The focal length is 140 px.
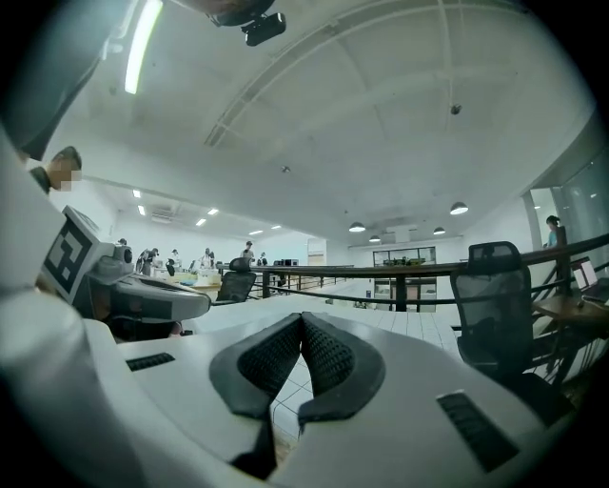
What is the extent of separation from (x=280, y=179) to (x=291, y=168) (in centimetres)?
43.6

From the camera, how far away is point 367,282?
257.18 inches

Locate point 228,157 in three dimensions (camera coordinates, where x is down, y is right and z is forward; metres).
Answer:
(-1.821, -1.638, 2.667)

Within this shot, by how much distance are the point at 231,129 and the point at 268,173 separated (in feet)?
4.612

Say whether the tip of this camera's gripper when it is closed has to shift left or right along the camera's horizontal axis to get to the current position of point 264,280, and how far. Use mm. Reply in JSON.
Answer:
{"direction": "left", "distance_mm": 476}

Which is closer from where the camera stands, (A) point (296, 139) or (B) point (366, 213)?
(A) point (296, 139)

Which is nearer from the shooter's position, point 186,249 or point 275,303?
point 275,303

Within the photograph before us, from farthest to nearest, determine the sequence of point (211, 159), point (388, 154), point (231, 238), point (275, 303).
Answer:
point (231, 238) > point (388, 154) > point (211, 159) > point (275, 303)

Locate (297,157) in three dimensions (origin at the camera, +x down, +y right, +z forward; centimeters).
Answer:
(-199.3, -15.6, 314.6)

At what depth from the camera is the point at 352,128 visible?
2.318 m

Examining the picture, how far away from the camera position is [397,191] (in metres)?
3.971

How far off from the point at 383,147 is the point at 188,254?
8105 millimetres

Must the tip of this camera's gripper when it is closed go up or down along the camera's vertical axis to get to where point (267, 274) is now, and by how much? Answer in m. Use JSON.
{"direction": "down", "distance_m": 0.342}

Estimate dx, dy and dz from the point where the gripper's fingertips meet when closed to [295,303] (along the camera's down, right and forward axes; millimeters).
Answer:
(417, -57, 920)

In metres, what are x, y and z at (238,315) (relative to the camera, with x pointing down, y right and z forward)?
(0.423, -0.375, 0.727)

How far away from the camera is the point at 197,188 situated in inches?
93.58

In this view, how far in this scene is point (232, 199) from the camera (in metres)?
2.967

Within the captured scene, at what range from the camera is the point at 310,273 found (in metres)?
1.263

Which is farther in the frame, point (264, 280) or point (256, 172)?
point (256, 172)

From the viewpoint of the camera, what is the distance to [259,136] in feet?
8.265

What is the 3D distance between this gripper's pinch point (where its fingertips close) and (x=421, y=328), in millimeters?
705

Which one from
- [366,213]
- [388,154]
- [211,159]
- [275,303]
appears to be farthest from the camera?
[366,213]

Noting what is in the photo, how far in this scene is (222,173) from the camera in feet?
8.733

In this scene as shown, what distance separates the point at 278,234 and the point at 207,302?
20.075 feet

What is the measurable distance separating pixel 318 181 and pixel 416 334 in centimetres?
409.6

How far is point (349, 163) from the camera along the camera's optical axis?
3.241 meters

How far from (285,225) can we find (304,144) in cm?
219.9
